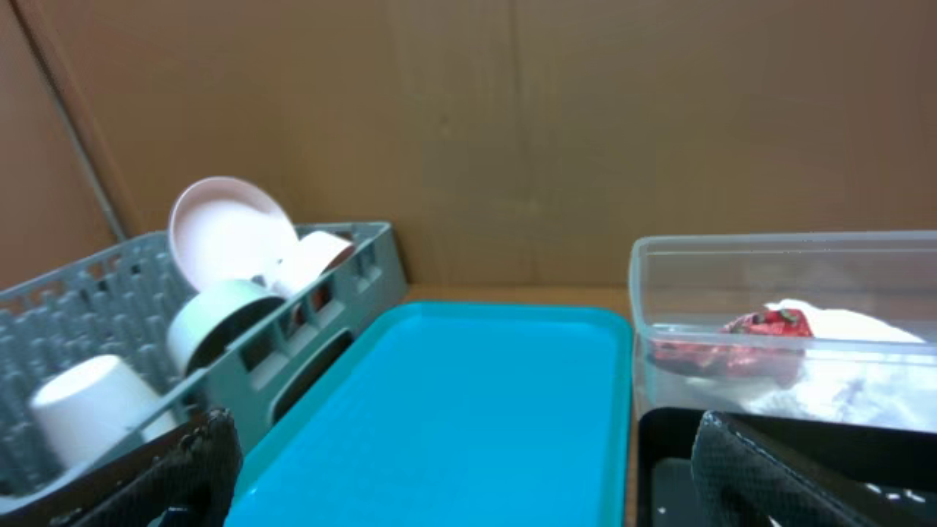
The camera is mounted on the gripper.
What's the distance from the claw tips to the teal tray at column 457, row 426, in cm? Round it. 34 cm
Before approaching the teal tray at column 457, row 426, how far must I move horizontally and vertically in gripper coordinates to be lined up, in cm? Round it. 1 cm left, 24 cm down
